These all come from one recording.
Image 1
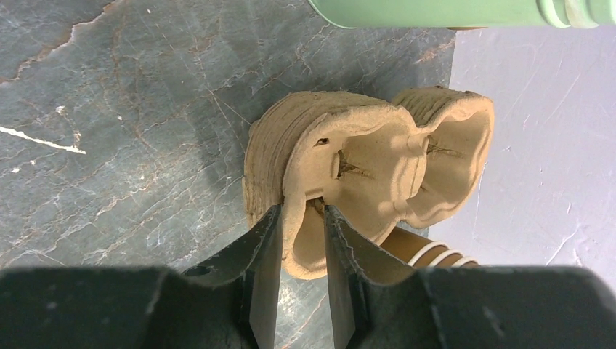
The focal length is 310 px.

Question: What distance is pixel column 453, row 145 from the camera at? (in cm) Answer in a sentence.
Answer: In this image, the depth of pixel column 453, row 145 is roughly 26.4 cm.

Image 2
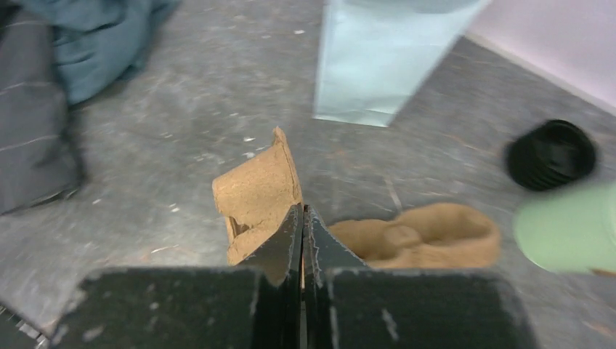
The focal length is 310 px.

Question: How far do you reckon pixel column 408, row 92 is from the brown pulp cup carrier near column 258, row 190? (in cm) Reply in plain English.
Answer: Straight-line distance, pixel column 408, row 92 to the brown pulp cup carrier near column 258, row 190: 28.5 cm.

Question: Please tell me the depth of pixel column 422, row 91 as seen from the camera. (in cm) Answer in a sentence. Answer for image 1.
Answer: Pixel column 422, row 91 appears at a camera distance of 23.1 cm.

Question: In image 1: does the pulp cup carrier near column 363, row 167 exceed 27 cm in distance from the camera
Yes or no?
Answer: no

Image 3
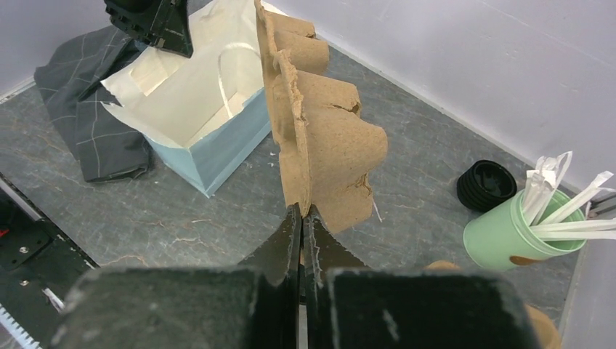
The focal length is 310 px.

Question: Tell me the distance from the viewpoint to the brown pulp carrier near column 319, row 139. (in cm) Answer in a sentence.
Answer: Measured from the camera, the brown pulp carrier near column 319, row 139 is 13.7 cm away.

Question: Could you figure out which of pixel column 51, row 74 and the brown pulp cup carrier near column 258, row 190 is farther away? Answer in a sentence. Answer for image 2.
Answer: Between pixel column 51, row 74 and the brown pulp cup carrier near column 258, row 190, the object deeper in the scene is pixel column 51, row 74.

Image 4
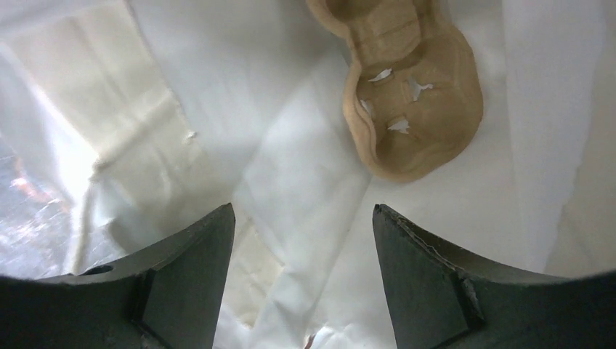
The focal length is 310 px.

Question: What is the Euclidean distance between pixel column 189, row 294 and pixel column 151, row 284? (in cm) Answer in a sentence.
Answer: Measured point to point, pixel column 189, row 294 and pixel column 151, row 284 are 2.5 cm apart.

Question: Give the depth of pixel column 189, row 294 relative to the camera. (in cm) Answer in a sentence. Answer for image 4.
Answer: The camera sees pixel column 189, row 294 at a depth of 9.2 cm.

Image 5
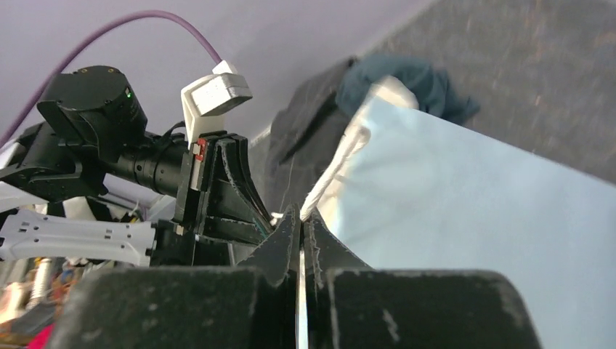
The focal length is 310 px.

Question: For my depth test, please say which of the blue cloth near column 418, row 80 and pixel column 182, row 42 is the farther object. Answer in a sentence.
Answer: Of the blue cloth near column 418, row 80 and pixel column 182, row 42, the more distant from the viewpoint is pixel column 182, row 42.

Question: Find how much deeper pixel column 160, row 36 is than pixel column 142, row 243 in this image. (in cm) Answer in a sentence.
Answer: The depth gap between pixel column 142, row 243 and the farther pixel column 160, row 36 is 8.5 cm.

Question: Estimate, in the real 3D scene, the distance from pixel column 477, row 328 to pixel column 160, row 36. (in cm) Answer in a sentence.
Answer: The distance from pixel column 477, row 328 to pixel column 160, row 36 is 68.9 cm.

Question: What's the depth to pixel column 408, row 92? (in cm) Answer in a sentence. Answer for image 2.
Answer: The camera is separated from pixel column 408, row 92 by 37.6 cm.

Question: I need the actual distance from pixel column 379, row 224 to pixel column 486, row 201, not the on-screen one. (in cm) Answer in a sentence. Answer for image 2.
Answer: Going straight from pixel column 379, row 224 to pixel column 486, row 201 covers 17.8 cm.

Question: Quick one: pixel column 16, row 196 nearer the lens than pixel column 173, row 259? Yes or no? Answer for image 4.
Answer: no

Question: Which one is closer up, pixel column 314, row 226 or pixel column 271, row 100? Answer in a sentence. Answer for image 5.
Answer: Between pixel column 314, row 226 and pixel column 271, row 100, the one that comes first in depth is pixel column 314, row 226.

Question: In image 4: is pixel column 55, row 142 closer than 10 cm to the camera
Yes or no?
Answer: no

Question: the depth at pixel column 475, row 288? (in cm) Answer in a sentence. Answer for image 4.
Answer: The distance between the camera and pixel column 475, row 288 comes out to 6.0 cm.

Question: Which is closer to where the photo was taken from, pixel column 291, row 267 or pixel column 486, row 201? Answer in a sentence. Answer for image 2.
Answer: For pixel column 291, row 267 versus pixel column 486, row 201, closer to the camera is pixel column 291, row 267.

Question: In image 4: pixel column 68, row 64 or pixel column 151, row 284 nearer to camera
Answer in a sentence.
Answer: Between pixel column 68, row 64 and pixel column 151, row 284, the one more in the foreground is pixel column 151, row 284.

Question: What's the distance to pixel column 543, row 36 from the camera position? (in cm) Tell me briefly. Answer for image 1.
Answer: Pixel column 543, row 36 is at a depth of 30.2 cm.

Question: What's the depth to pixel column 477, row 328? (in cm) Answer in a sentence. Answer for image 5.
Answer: Pixel column 477, row 328 has a depth from the camera of 3.0 cm.

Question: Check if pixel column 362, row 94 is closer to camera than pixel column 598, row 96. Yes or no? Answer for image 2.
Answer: yes

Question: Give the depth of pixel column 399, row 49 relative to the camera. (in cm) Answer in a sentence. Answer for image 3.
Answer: The distance from the camera to pixel column 399, row 49 is 73.5 cm.

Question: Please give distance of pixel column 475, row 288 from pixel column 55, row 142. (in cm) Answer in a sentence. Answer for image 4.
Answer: Pixel column 475, row 288 and pixel column 55, row 142 sit about 28.5 cm from each other.

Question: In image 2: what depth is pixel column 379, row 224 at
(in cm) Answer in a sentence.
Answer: The range from the camera to pixel column 379, row 224 is 40.9 cm.

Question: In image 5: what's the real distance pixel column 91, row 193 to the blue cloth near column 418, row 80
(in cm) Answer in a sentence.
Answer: The real-world distance between pixel column 91, row 193 and the blue cloth near column 418, row 80 is approximately 41.0 cm.

